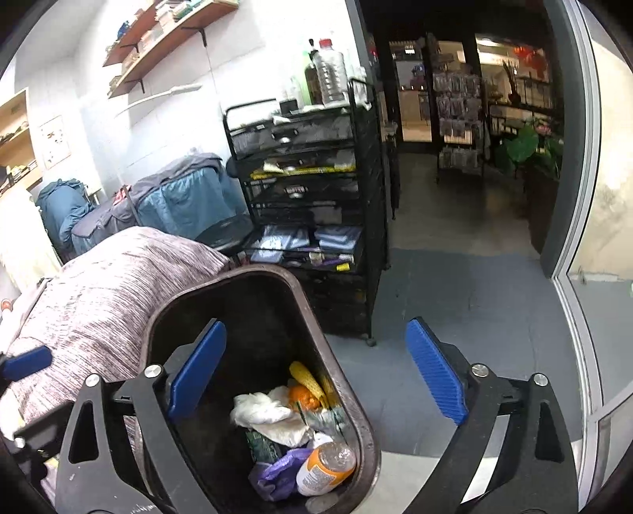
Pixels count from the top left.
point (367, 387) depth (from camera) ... 760 mm.
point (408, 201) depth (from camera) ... 1925 mm.
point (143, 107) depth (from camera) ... 1166 mm.
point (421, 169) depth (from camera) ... 2612 mm.
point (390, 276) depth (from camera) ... 1222 mm.
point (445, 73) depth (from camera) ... 1622 mm.
